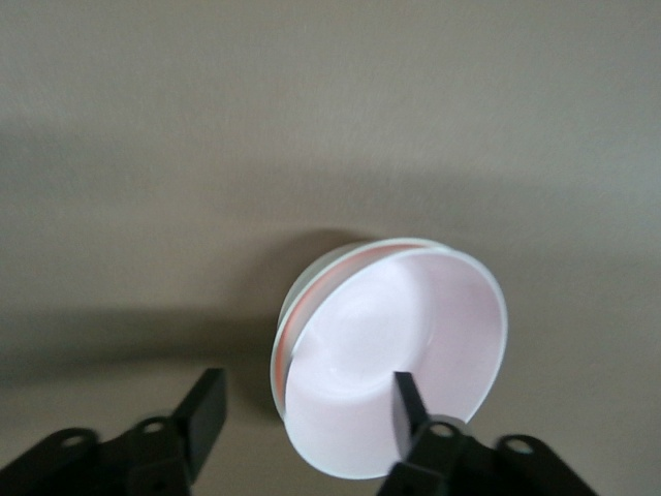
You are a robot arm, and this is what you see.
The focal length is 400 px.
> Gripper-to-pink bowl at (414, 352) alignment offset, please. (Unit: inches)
right by 2.2, up by 0.0
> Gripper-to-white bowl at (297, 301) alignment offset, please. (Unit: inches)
left by 0.2, up by 1.6
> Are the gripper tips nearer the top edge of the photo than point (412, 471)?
yes
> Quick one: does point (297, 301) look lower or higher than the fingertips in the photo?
higher
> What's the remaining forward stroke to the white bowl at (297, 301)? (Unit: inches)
0.6
